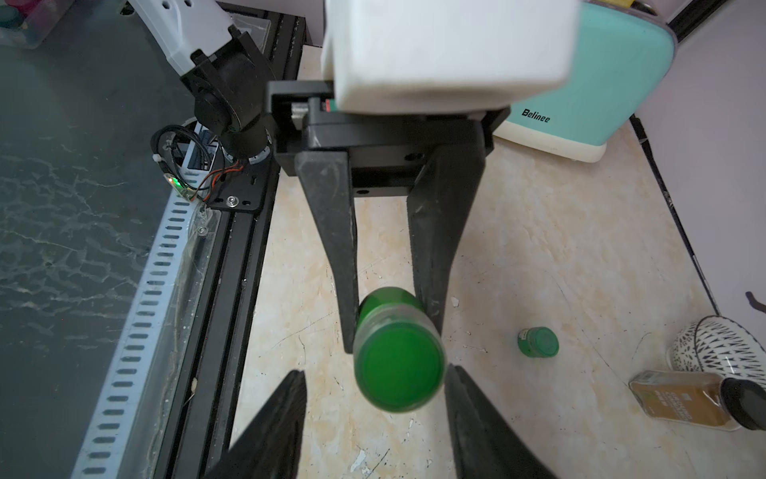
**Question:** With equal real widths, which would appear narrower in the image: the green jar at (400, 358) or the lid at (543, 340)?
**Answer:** The lid.

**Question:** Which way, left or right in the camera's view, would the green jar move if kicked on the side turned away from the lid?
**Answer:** Right.

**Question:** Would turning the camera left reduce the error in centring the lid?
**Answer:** No.

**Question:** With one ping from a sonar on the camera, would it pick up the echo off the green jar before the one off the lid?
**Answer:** Yes.

